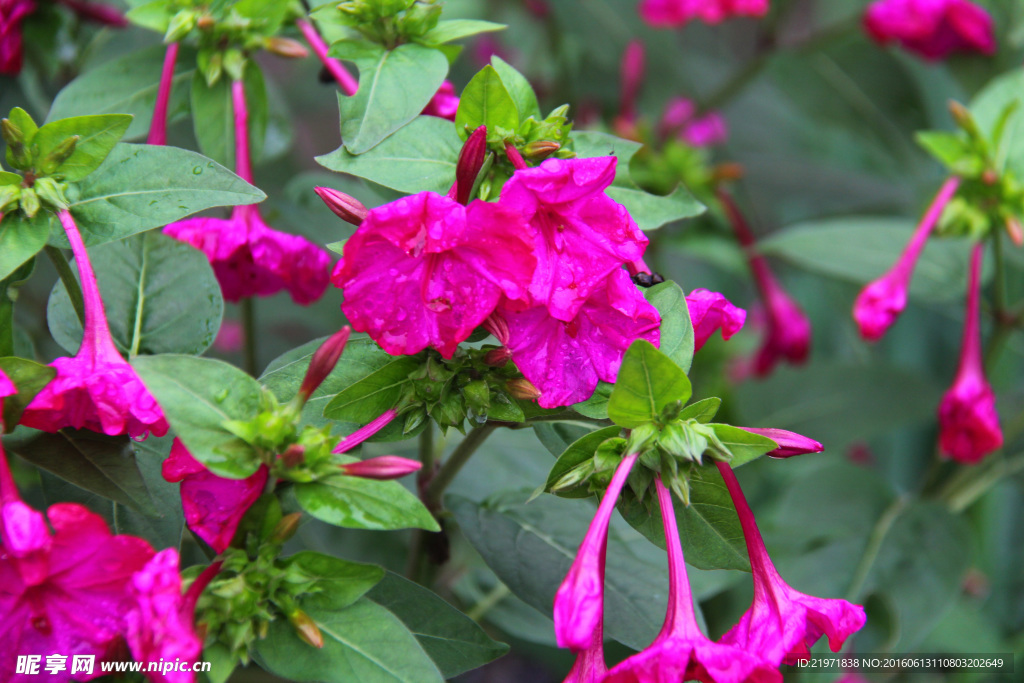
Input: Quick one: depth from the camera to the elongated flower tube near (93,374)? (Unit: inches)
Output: 7.3 inches.
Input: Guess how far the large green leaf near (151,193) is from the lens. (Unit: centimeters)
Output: 19.5 centimeters.
